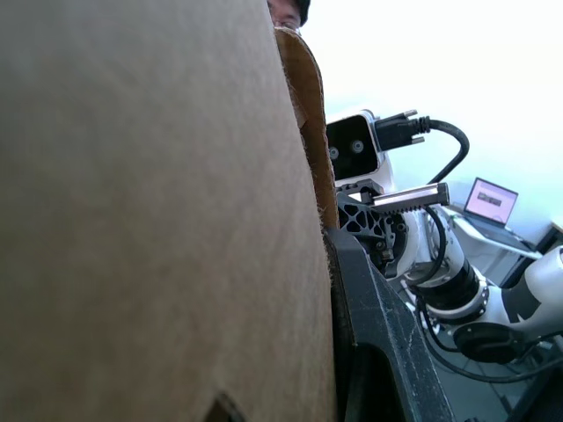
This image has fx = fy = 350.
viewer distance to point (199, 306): 0.043 meters
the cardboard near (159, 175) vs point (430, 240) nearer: the cardboard near (159, 175)
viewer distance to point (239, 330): 0.048 meters
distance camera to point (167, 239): 0.041 meters
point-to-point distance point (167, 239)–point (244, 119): 0.024 meters
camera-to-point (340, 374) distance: 0.062 meters
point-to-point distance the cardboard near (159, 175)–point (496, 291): 0.397 meters
